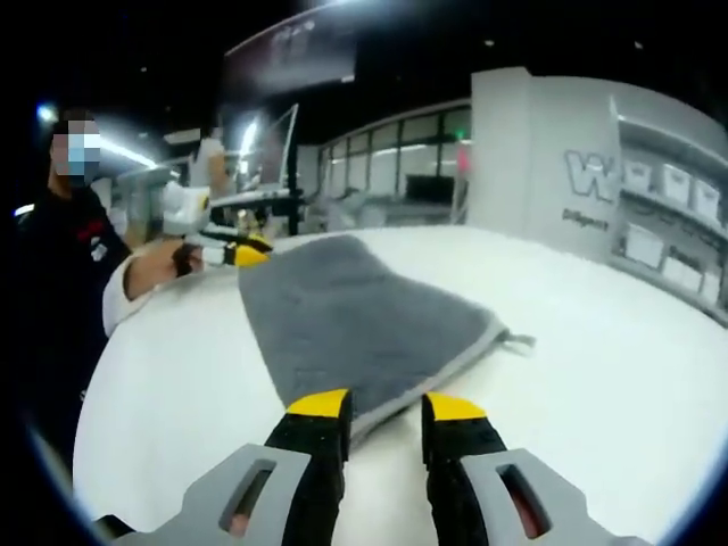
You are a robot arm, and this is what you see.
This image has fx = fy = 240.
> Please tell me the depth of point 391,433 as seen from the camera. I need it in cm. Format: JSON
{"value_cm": 12.3}
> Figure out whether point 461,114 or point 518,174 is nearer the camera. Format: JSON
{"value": "point 518,174"}
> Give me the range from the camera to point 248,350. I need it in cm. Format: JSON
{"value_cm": 18.4}
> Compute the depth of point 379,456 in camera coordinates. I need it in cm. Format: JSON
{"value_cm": 10.7}
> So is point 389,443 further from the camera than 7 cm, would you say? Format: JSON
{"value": true}
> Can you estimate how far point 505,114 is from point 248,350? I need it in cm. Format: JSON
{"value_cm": 288.3}
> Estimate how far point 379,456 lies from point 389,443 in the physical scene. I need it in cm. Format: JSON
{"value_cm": 1.1}
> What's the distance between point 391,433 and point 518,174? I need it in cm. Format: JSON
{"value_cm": 260.6}
